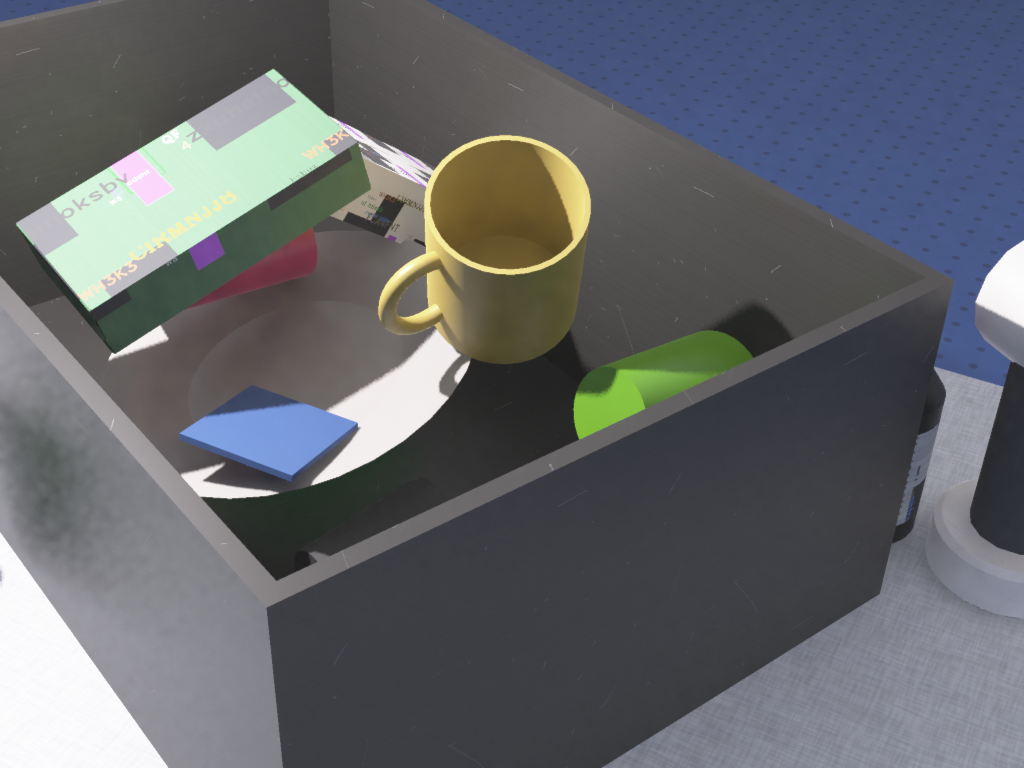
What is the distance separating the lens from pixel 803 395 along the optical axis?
695 mm

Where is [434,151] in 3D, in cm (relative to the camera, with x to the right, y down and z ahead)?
(-5.8, -17.4, 107.5)

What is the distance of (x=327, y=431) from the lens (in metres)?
0.803

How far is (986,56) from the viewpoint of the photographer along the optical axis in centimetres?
310.6

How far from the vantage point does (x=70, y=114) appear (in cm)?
103.4

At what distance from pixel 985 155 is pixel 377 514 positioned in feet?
7.214

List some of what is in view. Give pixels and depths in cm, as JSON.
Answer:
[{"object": "box", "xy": [195, 208], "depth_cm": 78.4}, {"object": "plate", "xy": [293, 358], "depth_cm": 87.8}]

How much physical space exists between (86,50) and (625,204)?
407 millimetres

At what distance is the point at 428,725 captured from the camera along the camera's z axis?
0.632 m

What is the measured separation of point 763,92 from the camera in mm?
2923

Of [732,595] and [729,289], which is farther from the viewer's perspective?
[729,289]

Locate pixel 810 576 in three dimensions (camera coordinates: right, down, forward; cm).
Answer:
(16.5, 10.6, 79.3)

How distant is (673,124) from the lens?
2789mm

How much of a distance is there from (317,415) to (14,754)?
0.786 ft

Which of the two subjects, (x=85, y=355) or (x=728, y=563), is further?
(x=85, y=355)

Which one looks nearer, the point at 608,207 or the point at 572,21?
the point at 608,207

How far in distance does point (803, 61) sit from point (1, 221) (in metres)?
2.318

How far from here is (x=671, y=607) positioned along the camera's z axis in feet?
2.344
